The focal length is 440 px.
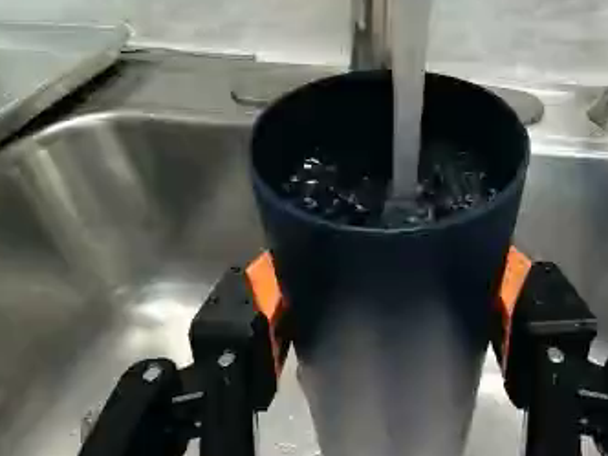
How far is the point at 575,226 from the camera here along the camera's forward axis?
315 mm

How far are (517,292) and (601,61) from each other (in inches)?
13.25

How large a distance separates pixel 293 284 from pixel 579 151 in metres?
0.270

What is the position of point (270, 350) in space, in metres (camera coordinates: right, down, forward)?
(-0.009, 0.037, 0.145)

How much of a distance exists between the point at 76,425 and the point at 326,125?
383 millimetres

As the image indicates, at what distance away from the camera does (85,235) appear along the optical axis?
416 millimetres

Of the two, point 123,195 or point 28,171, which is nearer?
point 28,171

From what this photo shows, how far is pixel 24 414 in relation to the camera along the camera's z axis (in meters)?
0.397

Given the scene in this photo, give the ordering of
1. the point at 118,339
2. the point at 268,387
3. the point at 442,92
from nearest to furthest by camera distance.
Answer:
1. the point at 442,92
2. the point at 268,387
3. the point at 118,339

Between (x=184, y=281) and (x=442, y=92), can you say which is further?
(x=184, y=281)

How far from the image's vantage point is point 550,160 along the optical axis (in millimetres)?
290

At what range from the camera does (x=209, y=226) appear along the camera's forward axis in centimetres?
43.1

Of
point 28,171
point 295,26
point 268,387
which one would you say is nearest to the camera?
point 268,387

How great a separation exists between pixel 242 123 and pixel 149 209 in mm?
136

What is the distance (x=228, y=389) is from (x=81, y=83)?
358mm

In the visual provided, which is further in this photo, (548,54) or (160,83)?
(160,83)

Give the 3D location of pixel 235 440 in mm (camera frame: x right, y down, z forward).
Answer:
(-15, 48, 114)

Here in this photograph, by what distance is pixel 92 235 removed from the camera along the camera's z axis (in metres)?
0.421

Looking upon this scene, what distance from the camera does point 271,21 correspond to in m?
0.412

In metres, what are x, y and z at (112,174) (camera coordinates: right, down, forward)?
(-0.162, -0.049, 0.410)

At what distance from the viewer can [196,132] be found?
0.371 m

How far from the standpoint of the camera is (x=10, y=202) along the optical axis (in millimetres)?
361
